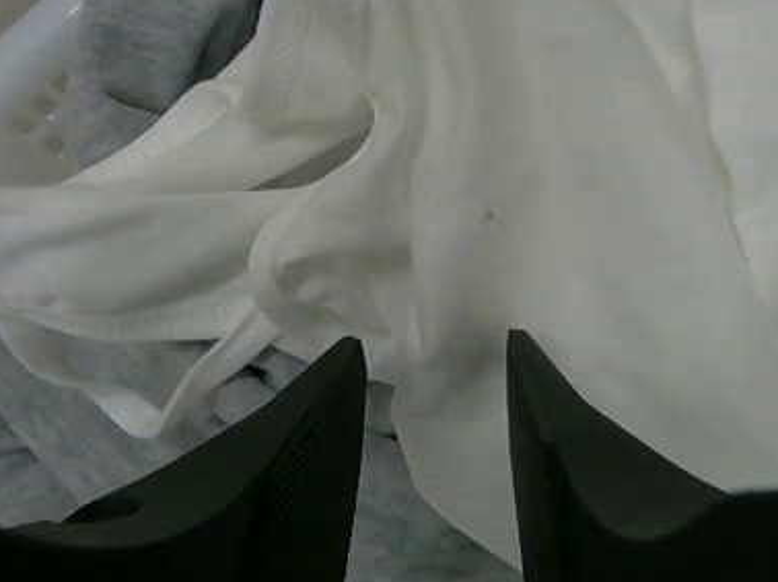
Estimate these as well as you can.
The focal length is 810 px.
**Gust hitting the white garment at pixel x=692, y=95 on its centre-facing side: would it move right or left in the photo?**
Right

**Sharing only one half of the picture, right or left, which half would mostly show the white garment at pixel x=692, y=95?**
Right

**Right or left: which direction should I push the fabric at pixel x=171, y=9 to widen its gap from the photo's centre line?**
Left

